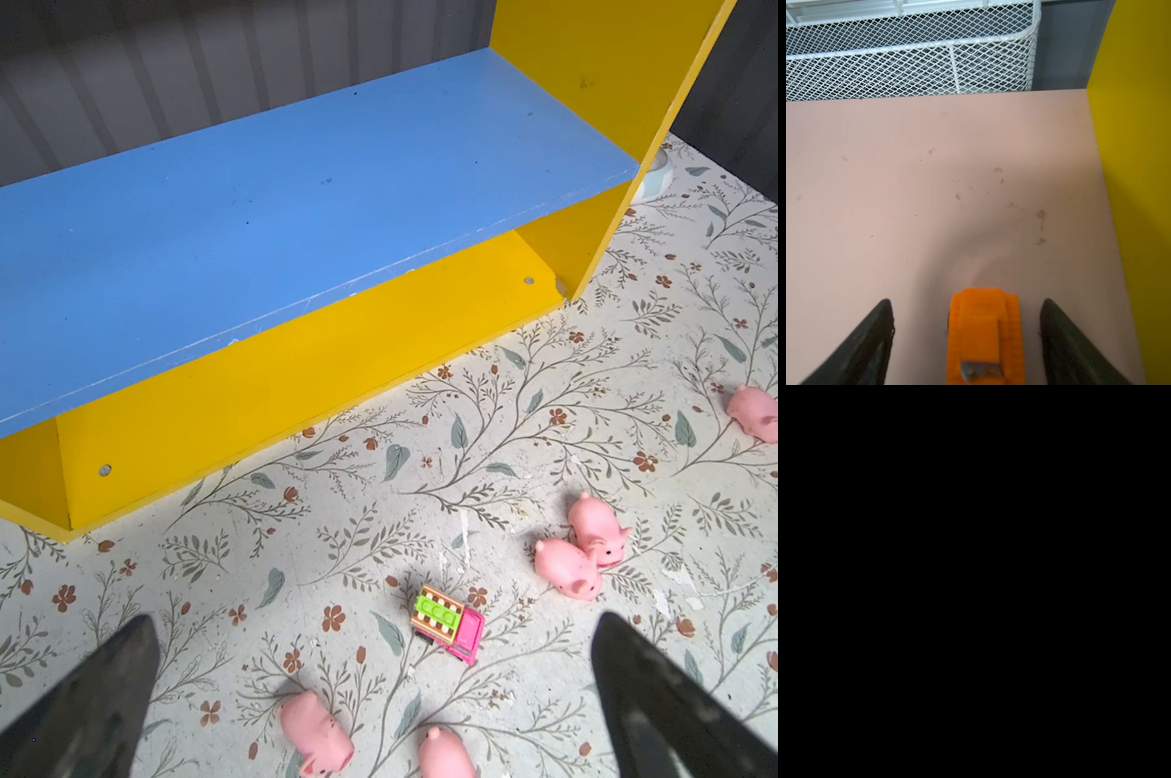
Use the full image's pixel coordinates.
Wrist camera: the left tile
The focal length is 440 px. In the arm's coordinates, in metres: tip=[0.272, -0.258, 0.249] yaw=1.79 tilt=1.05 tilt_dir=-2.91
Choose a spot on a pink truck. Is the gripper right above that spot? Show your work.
Pink truck: pixel (449, 623)
Spot straight below the gripper: (379, 681)
Offset right in the picture ≈ 0.046 m
Offset up in the picture ≈ 0.028 m
Picture right, in the arm's axes = (cos(yaw), sin(yaw)) = (cos(1.79), sin(1.79)) = (-0.217, 0.976)
Picture up, in the arm's axes = (-sin(yaw), cos(yaw)) = (-0.976, -0.217)
Move = offset right · picture right + offset up · picture up = 0.046 · (-0.217, 0.976) + 0.028 · (-0.976, -0.217) = (-0.037, 0.039) m
Target = tip + move = (0.272, -0.258) + (-0.037, 0.039) = (0.235, -0.219) m
Distance to move = √((-0.037)² + 0.039²) = 0.054 m
Lined up (within 0.02 m)? 0.054 ≥ 0.02, so no
